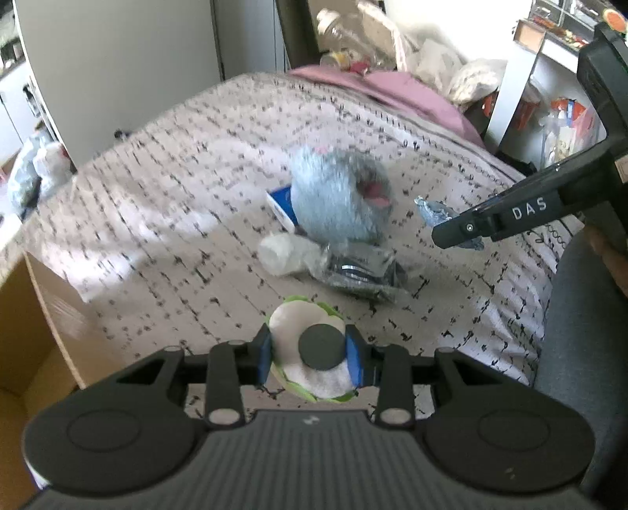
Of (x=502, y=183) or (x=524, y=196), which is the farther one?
(x=502, y=183)

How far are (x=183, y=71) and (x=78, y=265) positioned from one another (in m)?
1.40

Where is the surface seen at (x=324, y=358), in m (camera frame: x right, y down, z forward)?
(0.007, 0.045, 0.133)

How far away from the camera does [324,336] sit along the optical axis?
14.0 centimetres

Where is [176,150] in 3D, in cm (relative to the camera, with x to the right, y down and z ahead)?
(-19.9, -16.8, 38.2)

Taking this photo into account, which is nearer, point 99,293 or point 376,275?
point 376,275

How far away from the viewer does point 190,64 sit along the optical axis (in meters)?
1.18

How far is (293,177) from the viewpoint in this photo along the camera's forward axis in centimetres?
24.0

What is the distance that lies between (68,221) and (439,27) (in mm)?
1002

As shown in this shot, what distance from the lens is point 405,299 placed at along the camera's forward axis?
23.7 cm

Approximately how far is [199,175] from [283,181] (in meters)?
0.11

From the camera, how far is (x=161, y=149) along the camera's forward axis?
0.39m

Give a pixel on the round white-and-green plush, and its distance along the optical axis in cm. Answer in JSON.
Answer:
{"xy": [288, 339], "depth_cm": 13.9}

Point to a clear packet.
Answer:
(353, 271)

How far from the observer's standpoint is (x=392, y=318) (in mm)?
226

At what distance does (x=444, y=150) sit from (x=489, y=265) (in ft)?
0.61

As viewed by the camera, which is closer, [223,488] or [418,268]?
[223,488]

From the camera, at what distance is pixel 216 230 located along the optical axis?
0.30 meters

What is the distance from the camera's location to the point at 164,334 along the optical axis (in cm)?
22.2
